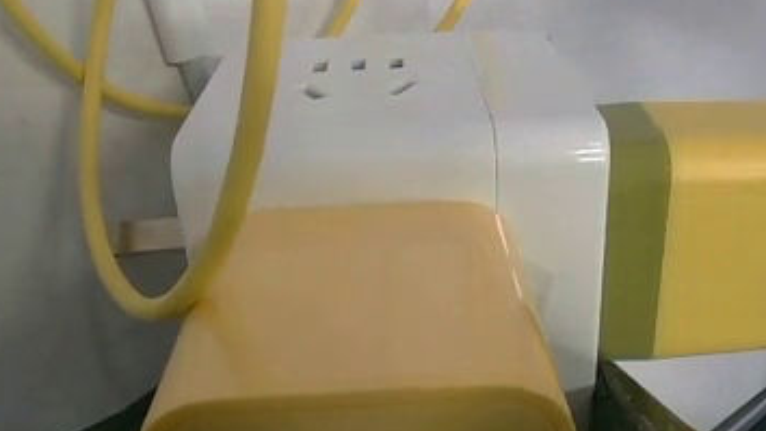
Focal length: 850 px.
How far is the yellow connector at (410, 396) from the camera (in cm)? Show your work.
Real span ≈ 4.0 cm
Edges: (150, 413), (559, 387)
Span in pixels = √((559 − 150)² + (413 − 387)²) = 410 px
Distance from the camera = focal length × real span / span in pixels = 850 × 4.0 / 410 = 8.3 cm
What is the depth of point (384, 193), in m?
0.11
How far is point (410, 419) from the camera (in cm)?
8.2
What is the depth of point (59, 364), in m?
0.15
